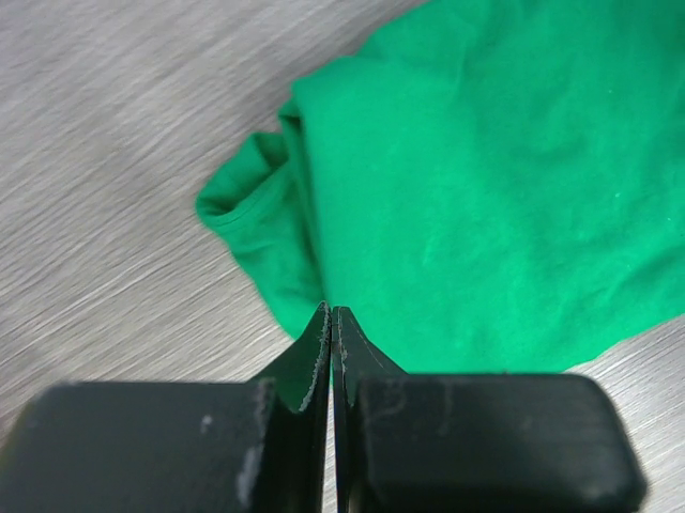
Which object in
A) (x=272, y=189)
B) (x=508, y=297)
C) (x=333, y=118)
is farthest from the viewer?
(x=508, y=297)

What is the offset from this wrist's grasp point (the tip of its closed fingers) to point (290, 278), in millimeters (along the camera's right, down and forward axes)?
(-24, -8, 68)

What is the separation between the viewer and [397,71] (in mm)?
182

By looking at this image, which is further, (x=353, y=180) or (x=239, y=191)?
(x=239, y=191)

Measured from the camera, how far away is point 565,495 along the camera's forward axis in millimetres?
29

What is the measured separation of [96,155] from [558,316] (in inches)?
10.13

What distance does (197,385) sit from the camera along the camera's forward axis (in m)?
0.03

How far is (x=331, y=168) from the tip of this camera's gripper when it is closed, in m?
0.07

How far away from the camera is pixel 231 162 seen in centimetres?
21.1

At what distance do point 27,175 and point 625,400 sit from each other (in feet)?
1.25

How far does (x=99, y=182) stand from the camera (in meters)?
0.22

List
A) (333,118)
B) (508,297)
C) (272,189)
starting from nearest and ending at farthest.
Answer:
(333,118), (272,189), (508,297)

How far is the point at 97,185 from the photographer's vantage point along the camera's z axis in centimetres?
22.0

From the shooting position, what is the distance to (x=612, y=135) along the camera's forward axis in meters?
0.20

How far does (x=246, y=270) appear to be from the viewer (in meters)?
0.22

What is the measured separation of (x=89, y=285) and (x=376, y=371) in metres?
0.21

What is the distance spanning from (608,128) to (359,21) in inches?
5.24

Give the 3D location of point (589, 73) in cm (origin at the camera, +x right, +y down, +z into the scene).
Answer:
(11.5, -8.7, 19.4)

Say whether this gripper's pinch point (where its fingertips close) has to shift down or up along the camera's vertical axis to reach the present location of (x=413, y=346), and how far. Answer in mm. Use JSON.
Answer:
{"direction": "down", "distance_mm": 28}

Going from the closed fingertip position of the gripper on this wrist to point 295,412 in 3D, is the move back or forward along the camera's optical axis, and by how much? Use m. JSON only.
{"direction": "back", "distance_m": 0.106}

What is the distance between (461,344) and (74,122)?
0.760 ft

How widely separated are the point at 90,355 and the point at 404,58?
23.3 centimetres

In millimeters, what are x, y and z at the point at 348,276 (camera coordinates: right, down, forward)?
(2, 8, 203)

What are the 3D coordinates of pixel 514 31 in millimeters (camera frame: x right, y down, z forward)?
(77, -103, 187)

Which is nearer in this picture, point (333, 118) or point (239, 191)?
point (333, 118)

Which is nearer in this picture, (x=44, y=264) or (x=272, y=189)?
(x=272, y=189)

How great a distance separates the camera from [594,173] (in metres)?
0.21
